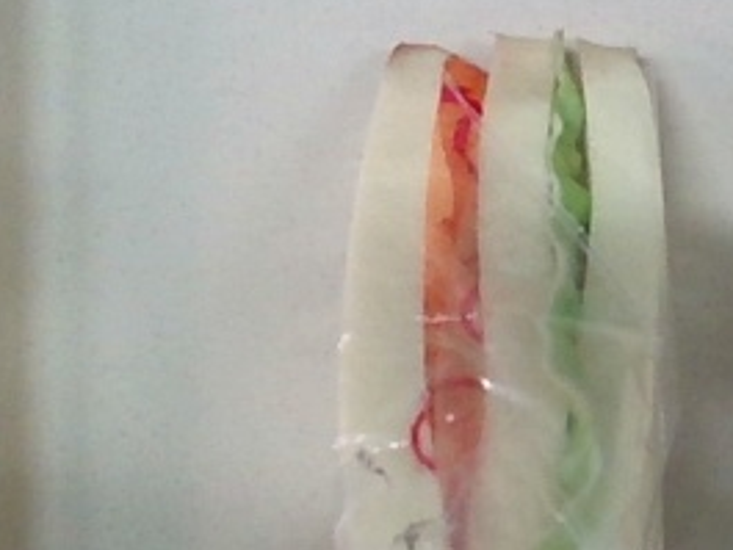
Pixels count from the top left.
<question>Give the 3D distance separating the spot at (413,164) and the sandwich at pixel (504,368). Report lengths in mm.</question>
<answer>36 mm</answer>
<question>Give the 3D distance separating the spot at (399,225) and the spot at (261,42). Report lengths in mm.</question>
<answer>68 mm</answer>
<question>Give the 3D distance separating the spot at (17,407) and the spot at (585,211). Report lengths in mm.</question>
<answer>136 mm</answer>
